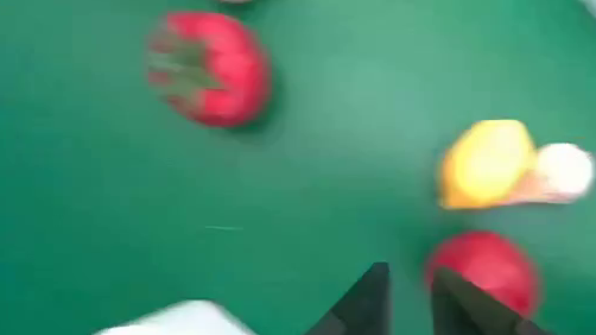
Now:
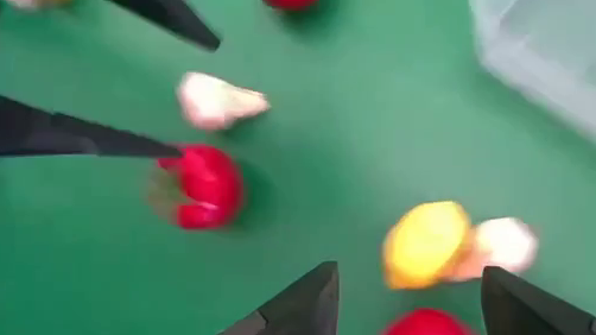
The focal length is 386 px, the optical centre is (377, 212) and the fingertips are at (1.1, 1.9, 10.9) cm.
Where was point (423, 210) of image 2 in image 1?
[489, 127]
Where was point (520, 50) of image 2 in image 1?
out of view
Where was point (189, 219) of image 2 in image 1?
[211, 107]
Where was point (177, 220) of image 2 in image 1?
[193, 109]
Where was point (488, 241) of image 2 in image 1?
[549, 166]
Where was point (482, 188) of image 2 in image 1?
[535, 111]
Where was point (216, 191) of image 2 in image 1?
[247, 76]
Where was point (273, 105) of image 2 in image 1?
out of view
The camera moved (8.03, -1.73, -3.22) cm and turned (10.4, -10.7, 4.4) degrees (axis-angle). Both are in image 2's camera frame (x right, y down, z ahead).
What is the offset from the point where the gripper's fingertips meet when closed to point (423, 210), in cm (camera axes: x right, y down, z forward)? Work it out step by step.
In image 1: (489, 127)
Lens distortion: small
Without the rotation = (489, 127) rotated by (-10.4, 10.7, -4.4) degrees = (564, 183)
Shift in x = 564 − 423 = 141 px
Pixels from centre = 564 − 377 = 187 px
Depth = (focal length × move right − pixels from centre × move ahead) / shift = (386 × 8.03 − 187 × (-3.22)) / 141 = (3099.58 − (-602.14)) / 141 = 3701.72 / 141 = 26.3 cm
Right of the camera = (x − centre x) × depth / focal length = (423 − 377) × 26.3 / 386 = 3.1 cm
Down from the camera = (y − centre y) × depth / focal length = (210 − 212) × 26.3 / 386 = -0.1 cm
From the fingertips = (right, down, depth) − fingertips = (3.1, -0.1, 26.3) − (1.1, 1.9, 10.9) = (2.0, -2.0, 15.4) cm
If I closed now, would that point be between the fingertips? no
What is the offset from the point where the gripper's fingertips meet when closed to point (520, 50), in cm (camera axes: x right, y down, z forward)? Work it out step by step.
In image 1: out of view, so can't triangulate
Estimated depth ≈ 25.5 cm
Right of the camera ≈ 9.6 cm
Down from the camera ≈ -10.8 cm
From the fingertips = (right, down, depth) − fingertips = (9.6, -10.8, 25.5) − (1.1, 1.9, 10.9) = (8.5, -12.7, 14.6) cm
If I closed now, would that point be between the fingertips? no
